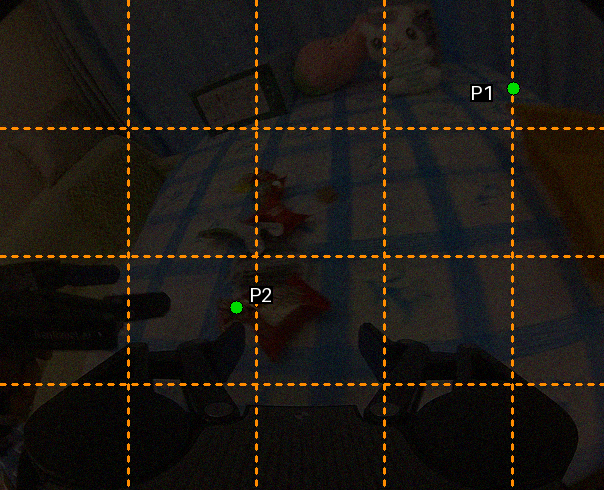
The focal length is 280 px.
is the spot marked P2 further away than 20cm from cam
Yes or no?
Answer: Yes.
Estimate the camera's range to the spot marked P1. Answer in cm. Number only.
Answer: 39.5
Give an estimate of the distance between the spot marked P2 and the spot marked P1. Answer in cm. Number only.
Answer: 68.5
